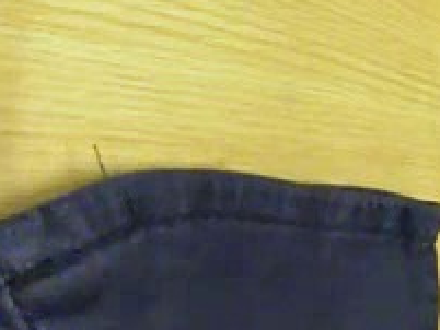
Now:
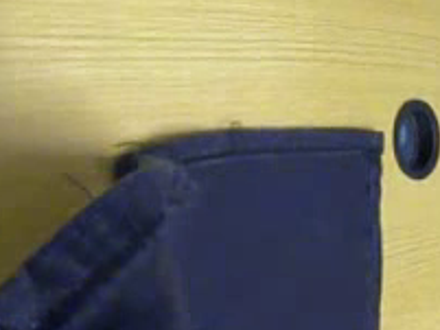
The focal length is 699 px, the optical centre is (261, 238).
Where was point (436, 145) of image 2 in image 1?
out of view
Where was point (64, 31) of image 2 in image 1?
[413, 78]
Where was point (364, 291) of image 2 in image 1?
out of view
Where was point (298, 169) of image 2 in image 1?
out of view
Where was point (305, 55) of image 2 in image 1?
out of view
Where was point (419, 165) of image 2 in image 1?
out of view
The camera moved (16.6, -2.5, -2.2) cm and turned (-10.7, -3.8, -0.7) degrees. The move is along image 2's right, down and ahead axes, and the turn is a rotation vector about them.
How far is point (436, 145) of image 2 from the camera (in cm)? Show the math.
Same point in image 1: out of view, so can't triangulate
Depth by eye ≈ 48.8 cm
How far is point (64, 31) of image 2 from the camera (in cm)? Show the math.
Same point in image 1: (413, 78)
Lens distortion: too large to triangulate
Depth by eye ≈ 27.8 cm
